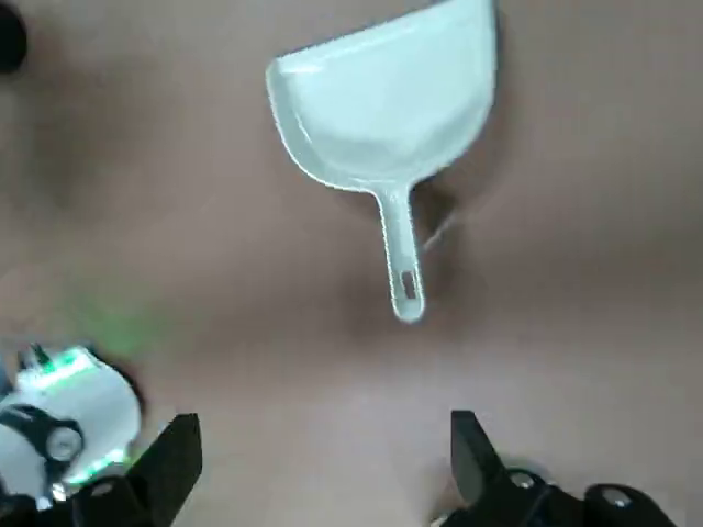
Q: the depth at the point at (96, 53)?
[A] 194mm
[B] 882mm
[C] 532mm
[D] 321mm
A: C
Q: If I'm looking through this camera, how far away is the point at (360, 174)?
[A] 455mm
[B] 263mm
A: A
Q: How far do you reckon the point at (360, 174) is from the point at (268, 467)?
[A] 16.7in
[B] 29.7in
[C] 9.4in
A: A
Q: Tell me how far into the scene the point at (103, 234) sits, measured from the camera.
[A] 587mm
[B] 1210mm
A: A
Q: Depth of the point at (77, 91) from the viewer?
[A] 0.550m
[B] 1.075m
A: A
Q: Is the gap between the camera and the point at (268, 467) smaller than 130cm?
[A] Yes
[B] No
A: A
